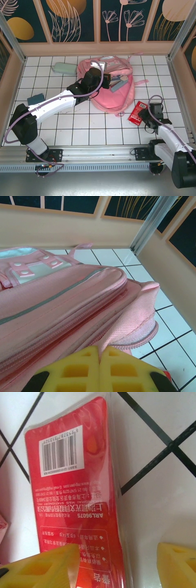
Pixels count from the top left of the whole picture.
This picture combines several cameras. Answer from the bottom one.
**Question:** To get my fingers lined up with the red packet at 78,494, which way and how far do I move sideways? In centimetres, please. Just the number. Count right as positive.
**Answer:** -2.5

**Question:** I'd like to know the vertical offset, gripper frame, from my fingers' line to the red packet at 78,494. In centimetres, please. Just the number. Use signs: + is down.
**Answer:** -2.6

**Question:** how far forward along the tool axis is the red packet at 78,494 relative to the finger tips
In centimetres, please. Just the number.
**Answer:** 2.2

